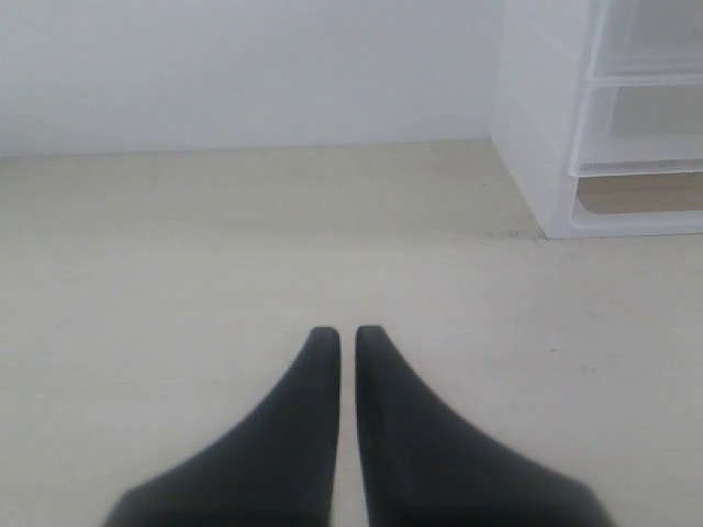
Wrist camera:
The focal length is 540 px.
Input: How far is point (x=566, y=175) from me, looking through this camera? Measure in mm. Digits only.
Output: 444
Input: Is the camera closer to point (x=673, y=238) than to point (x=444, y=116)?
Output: yes
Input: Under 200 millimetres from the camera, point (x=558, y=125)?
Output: no
